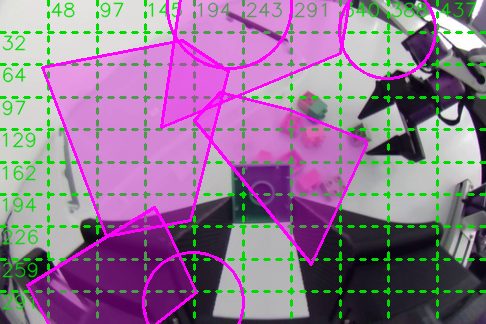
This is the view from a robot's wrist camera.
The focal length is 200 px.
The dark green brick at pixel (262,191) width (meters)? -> About 0.031 metres.
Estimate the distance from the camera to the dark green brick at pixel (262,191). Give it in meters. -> About 0.104 metres.
